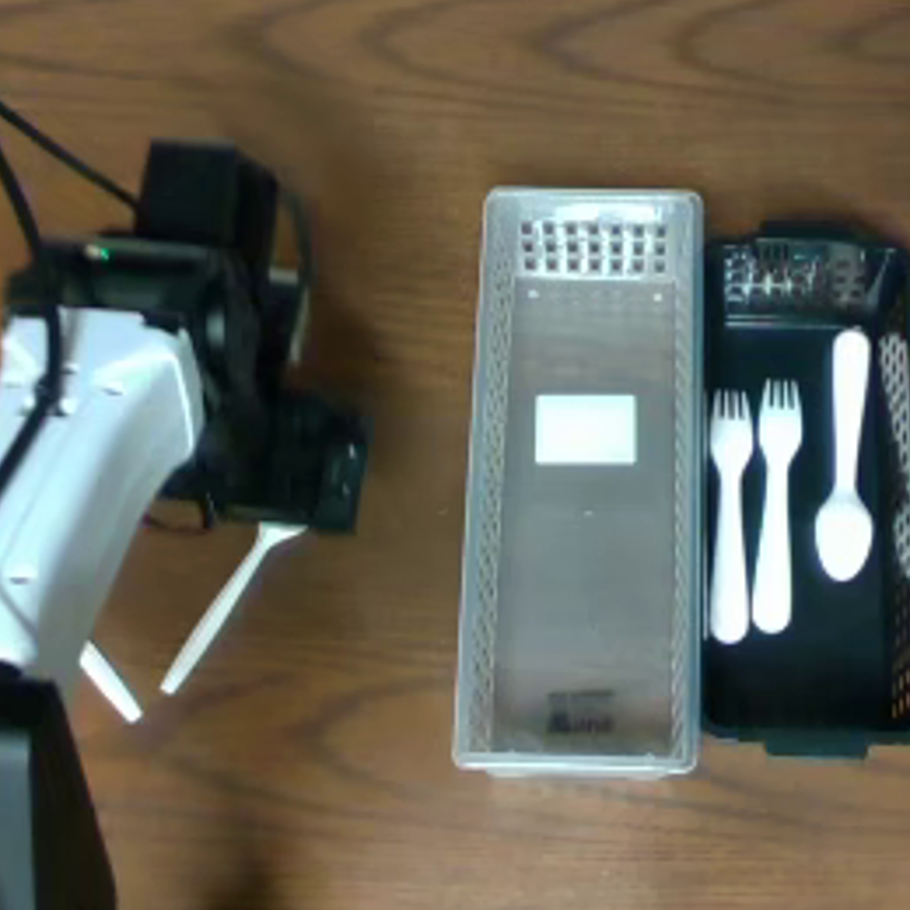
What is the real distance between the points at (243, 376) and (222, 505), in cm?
14.1
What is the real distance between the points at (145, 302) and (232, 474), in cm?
16.9
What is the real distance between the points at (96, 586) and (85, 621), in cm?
1.3
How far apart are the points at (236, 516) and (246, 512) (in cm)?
0.9
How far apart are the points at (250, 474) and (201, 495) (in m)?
0.03
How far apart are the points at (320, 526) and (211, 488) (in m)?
0.06
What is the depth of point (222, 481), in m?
0.75
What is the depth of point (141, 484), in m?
0.57
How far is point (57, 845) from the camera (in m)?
0.46
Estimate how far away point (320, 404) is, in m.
0.79
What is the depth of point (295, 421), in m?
0.78
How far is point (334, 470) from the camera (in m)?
0.80
